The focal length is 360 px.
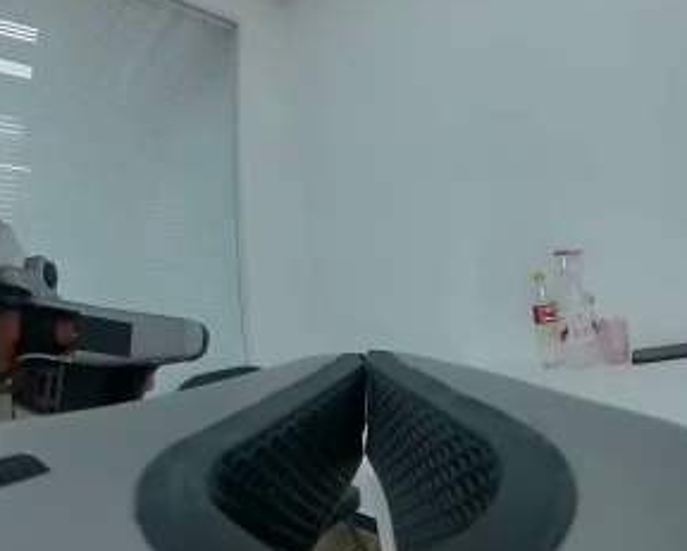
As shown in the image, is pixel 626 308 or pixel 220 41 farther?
pixel 220 41

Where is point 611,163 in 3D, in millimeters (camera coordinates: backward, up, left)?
(-731, 246, -672)

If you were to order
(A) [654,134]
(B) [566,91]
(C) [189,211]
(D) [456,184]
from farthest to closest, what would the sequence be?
(C) [189,211] → (D) [456,184] → (B) [566,91] → (A) [654,134]

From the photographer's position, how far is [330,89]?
1.45m

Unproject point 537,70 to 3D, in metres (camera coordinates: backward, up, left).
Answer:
(-0.822, 0.560, -0.560)

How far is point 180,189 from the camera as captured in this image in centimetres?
139.7

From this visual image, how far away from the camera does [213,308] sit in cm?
145.7

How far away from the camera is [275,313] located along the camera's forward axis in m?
1.57

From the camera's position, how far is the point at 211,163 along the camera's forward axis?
4.850 ft

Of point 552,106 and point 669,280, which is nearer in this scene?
point 669,280

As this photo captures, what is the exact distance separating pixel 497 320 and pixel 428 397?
3.347ft

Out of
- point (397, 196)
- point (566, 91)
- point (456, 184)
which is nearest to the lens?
point (566, 91)

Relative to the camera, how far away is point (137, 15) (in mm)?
1254

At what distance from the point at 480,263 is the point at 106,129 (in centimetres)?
145.1

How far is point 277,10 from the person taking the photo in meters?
1.69

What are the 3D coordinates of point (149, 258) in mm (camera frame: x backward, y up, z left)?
(-1317, 37, 739)

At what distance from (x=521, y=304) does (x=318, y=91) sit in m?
1.24

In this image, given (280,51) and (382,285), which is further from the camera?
(280,51)

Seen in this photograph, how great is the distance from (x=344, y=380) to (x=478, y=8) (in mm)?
1291

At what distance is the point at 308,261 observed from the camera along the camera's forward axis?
1.59 metres

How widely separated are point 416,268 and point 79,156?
1.30 m

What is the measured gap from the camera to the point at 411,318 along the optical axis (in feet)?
4.00

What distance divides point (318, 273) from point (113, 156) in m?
0.95
